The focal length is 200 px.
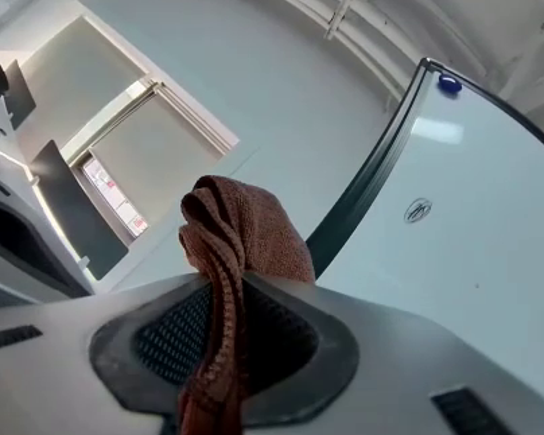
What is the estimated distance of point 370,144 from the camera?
4.258 feet

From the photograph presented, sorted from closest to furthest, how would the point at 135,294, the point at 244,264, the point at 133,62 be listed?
1. the point at 135,294
2. the point at 244,264
3. the point at 133,62

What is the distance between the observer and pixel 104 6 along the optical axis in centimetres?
73.1

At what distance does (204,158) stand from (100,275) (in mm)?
872

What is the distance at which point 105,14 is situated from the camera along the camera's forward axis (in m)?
0.75

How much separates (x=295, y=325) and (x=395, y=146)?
153 millimetres

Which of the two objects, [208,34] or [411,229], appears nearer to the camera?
[411,229]

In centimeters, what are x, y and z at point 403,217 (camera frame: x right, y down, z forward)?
(9.2, 0.3, 13.8)

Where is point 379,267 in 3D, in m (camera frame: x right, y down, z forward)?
(0.069, 0.033, 0.130)

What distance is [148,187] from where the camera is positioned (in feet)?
3.46

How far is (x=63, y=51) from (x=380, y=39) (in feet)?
8.33

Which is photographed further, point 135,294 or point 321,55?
point 321,55

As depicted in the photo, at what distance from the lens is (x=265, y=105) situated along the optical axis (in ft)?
3.60

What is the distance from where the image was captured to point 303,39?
3.894 feet

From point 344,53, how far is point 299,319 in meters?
1.86

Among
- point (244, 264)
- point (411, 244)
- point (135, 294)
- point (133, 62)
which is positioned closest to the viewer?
point (135, 294)

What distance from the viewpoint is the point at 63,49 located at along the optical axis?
0.77 metres

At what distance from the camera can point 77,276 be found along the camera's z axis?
0.09 metres

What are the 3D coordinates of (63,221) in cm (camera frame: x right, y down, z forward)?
(-103.5, 8.2, 71.8)

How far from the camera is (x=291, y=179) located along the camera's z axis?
1146 mm

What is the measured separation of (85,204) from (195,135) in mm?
758

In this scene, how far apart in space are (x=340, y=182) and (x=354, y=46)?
93.8 cm

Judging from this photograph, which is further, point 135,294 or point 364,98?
point 364,98
